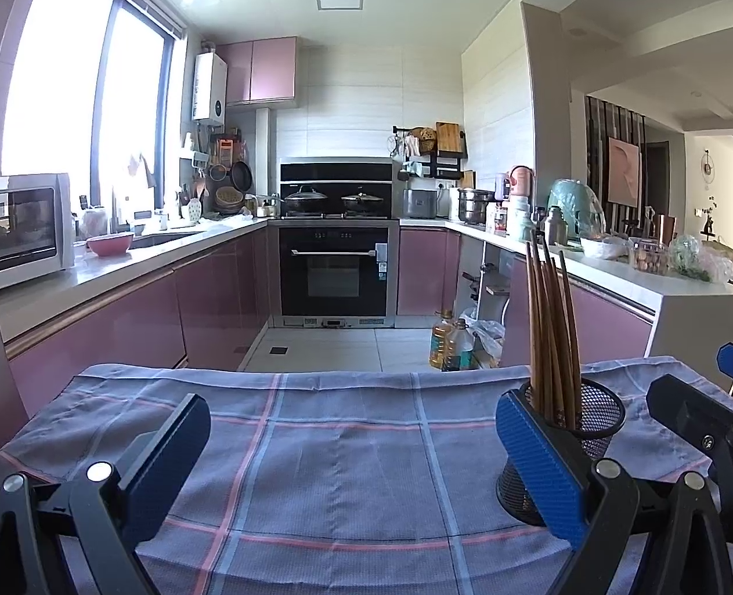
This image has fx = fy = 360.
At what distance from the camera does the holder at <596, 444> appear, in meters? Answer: 0.19
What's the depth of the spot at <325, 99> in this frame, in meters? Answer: 2.60
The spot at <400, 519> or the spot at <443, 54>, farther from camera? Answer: spot at <443, 54>
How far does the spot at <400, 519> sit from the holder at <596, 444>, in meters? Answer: 0.15
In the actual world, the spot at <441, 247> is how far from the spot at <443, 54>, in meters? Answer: 1.77
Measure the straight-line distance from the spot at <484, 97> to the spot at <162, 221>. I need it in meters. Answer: 2.31
